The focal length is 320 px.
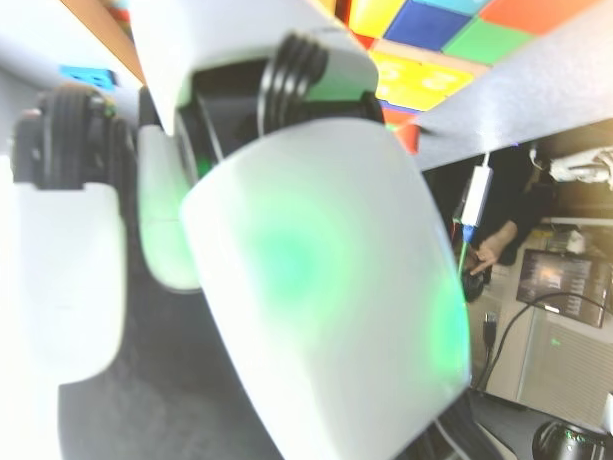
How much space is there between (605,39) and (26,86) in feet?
1.759

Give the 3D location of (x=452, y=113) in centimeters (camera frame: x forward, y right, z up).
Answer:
(33.1, 15.2, 12.1)

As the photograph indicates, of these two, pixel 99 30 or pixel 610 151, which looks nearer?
pixel 99 30

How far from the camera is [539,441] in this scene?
40.7cm

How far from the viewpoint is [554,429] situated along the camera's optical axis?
15.66 inches

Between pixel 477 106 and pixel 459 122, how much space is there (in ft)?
0.165

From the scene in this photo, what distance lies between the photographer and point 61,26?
0.241 metres

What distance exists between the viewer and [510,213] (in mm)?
1241

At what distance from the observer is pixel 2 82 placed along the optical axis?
1.096 feet

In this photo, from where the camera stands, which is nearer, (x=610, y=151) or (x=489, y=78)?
(x=489, y=78)

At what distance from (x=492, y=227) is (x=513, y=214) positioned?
0.425 feet

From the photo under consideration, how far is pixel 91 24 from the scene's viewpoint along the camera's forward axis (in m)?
0.193

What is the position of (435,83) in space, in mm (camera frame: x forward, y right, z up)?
(190, 77, 87)

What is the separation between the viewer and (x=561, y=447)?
0.379 m

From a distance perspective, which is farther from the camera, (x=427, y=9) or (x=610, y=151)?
(x=610, y=151)

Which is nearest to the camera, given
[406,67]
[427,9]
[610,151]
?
[427,9]

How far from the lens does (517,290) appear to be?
216.6cm

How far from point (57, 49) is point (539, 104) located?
1.413 ft

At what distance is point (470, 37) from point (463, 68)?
0.030m

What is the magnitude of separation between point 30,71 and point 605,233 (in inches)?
90.20

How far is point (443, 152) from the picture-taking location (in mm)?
481

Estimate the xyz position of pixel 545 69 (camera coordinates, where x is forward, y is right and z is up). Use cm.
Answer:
(21.9, 17.1, 11.5)

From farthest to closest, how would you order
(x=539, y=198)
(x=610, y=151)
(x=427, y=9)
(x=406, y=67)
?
(x=539, y=198) > (x=610, y=151) > (x=406, y=67) > (x=427, y=9)
